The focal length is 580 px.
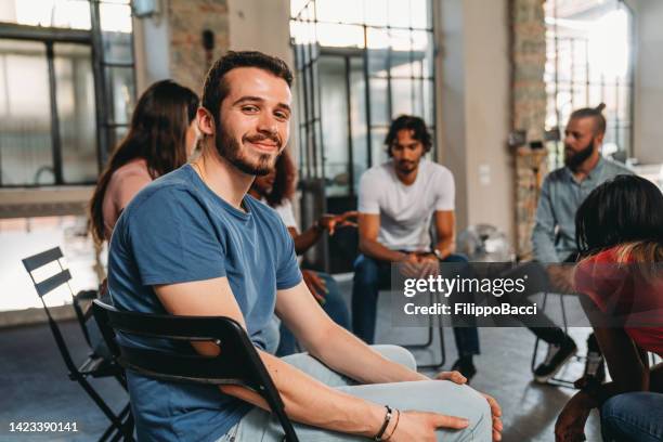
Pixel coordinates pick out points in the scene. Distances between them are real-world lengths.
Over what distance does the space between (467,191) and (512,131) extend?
31.5 inches

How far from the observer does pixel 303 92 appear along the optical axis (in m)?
5.21

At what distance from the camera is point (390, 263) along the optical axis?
120 inches

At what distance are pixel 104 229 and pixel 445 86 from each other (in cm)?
449

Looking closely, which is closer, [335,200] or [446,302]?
[446,302]

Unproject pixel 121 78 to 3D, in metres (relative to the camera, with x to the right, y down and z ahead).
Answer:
(-1.82, -1.24, 5.06)

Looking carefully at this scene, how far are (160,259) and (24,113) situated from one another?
4906 millimetres

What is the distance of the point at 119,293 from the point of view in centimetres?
118

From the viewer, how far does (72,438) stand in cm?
242

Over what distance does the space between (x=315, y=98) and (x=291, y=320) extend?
149 inches

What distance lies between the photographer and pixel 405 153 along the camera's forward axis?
313 cm

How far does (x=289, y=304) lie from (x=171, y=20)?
360cm

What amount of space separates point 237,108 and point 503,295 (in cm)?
187

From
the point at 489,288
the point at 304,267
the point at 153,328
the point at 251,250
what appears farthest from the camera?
the point at 304,267

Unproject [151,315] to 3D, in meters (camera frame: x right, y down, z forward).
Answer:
(-0.32, 0.17, 1.03)

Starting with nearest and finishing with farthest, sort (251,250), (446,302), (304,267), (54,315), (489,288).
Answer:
(251,250)
(489,288)
(446,302)
(54,315)
(304,267)

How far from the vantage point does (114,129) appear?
199 inches

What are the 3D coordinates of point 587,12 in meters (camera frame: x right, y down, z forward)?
(3.21, -2.61, 7.31)

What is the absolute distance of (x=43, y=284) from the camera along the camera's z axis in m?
2.07

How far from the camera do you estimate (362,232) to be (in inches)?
125

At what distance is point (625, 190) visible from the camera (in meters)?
1.52

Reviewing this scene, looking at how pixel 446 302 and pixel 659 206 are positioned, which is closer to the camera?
pixel 659 206

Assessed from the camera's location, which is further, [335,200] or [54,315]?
[335,200]
